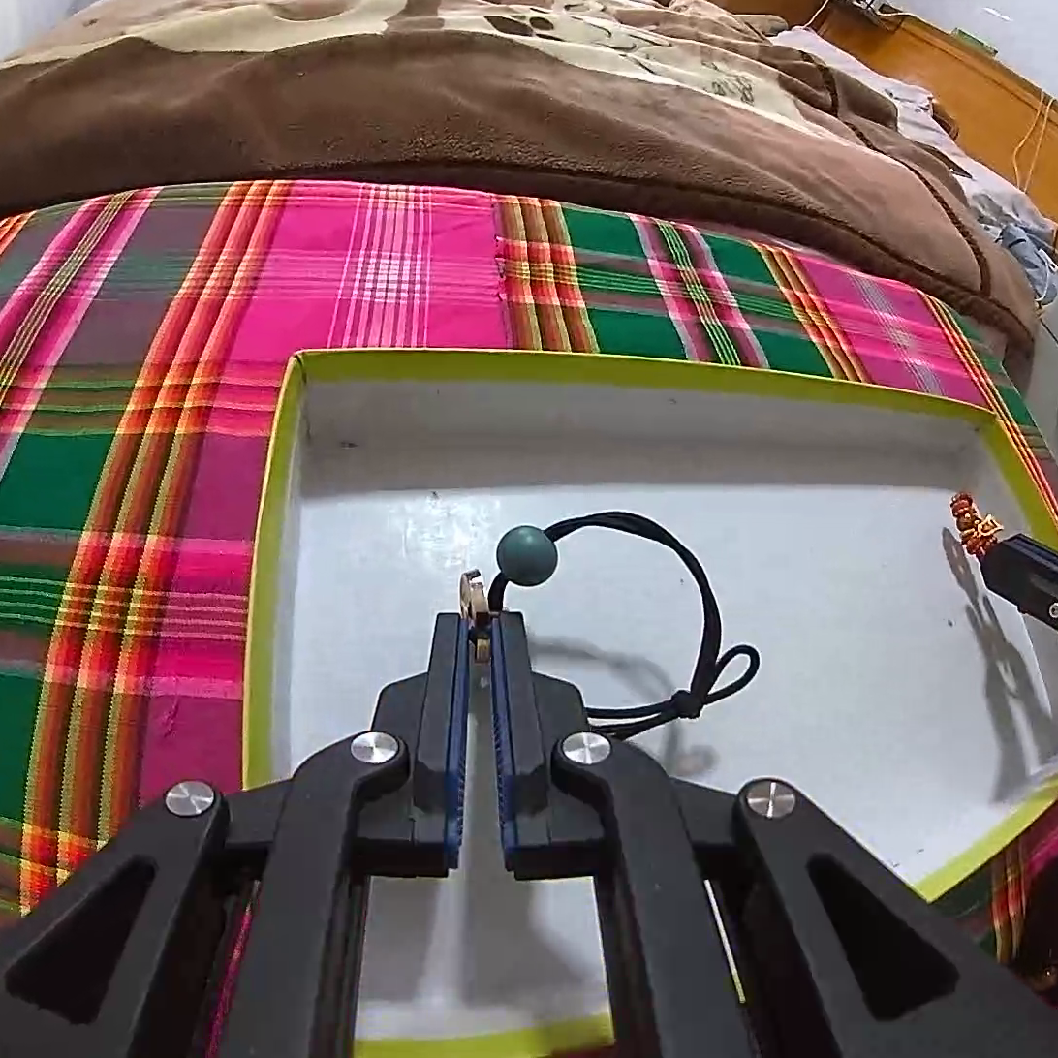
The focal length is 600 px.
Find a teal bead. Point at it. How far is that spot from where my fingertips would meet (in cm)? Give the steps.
Where the fingertips would meet: at (482, 632), depth ≈ 13.1 cm
Teal bead: at (528, 558), depth ≈ 13.5 cm
Ahead = object depth - fingertip depth = 13.5 - 13.1 = 0.4 cm
Right of the fingertips ≈ 1.1 cm
Down from the fingertips ≈ -1.6 cm
Straight-line distance = √(ahead² + right² + down²) = √(0.4² + 1.1² + (-1.6)²) = 2.0 cm
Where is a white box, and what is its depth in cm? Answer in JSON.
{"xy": [684, 380], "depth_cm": 16.5}
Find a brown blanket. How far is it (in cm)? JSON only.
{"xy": [393, 89], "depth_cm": 49.6}
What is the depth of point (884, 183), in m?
0.632
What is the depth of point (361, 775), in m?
0.068
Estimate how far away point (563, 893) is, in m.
0.105
